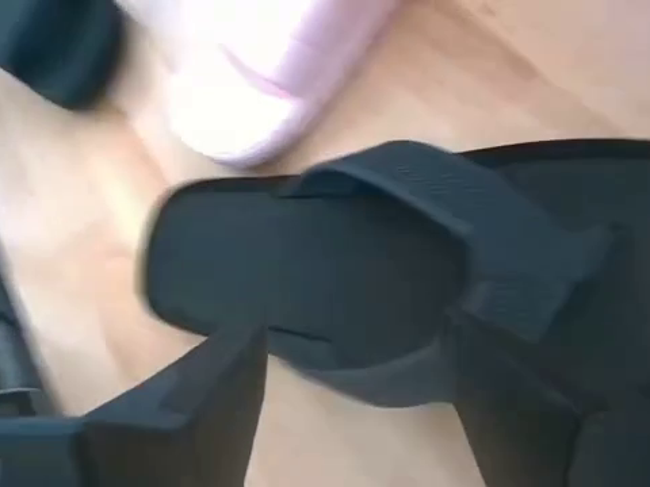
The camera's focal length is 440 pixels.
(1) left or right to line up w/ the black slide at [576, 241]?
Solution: Right
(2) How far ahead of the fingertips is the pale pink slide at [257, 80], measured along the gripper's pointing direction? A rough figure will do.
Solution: 6 in
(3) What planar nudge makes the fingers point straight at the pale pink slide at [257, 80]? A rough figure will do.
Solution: 2 in to the left and 2 in up
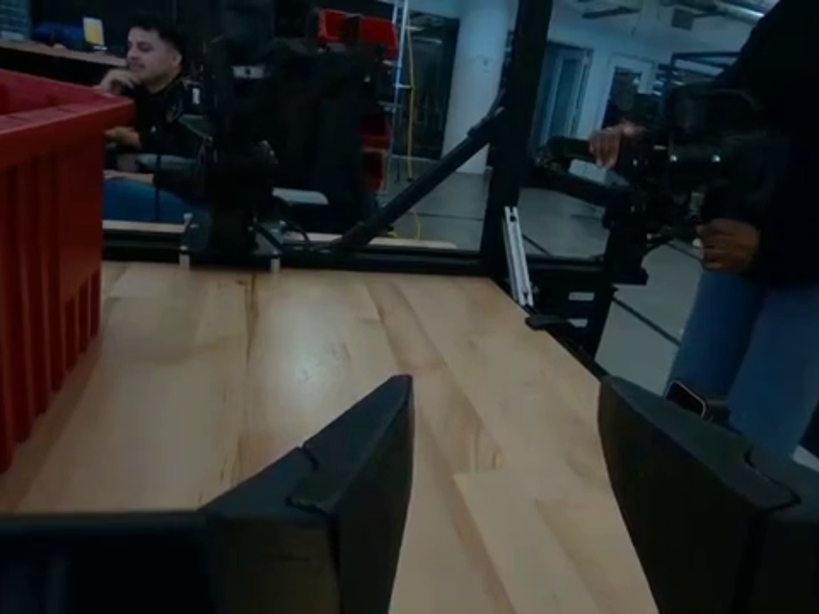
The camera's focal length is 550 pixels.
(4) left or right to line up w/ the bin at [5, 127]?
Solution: Left
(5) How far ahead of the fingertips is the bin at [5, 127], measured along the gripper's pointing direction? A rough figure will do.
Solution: 6 in
